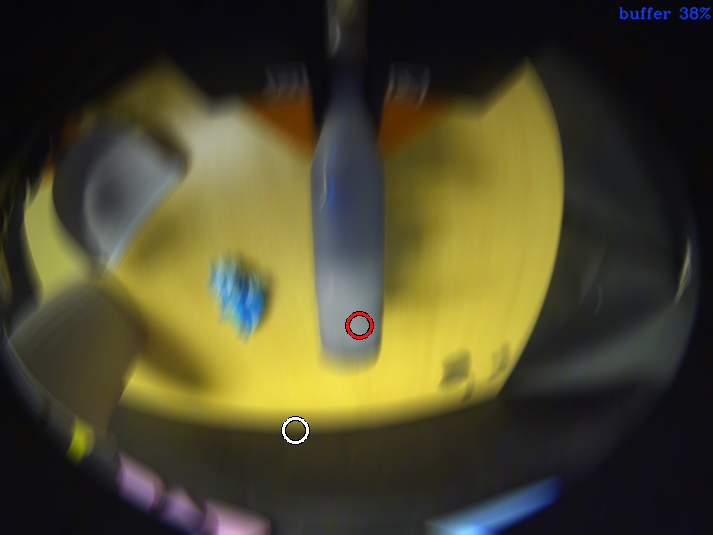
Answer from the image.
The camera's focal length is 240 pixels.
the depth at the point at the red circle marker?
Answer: Approx. 12.7cm
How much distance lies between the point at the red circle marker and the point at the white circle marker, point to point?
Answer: Approx. 40.9cm
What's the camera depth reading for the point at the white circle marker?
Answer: Approx. 34.8cm
